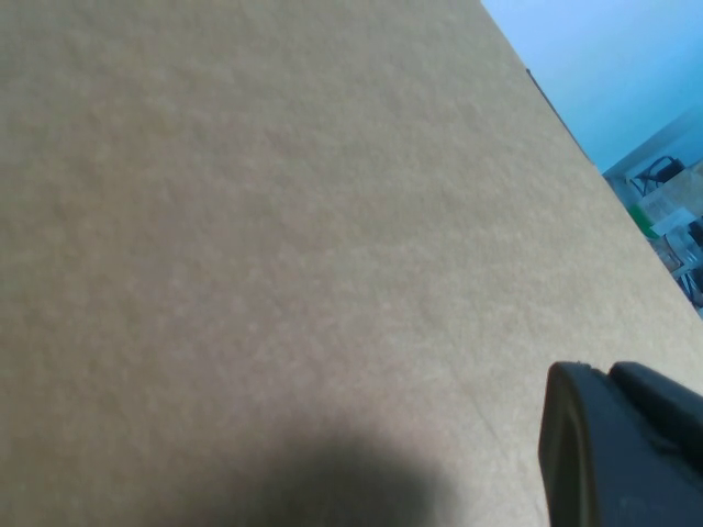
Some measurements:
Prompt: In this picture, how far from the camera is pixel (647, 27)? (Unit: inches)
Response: Maybe 29.6 inches.

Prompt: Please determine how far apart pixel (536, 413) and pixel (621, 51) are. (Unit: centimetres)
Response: About 71.1 centimetres.

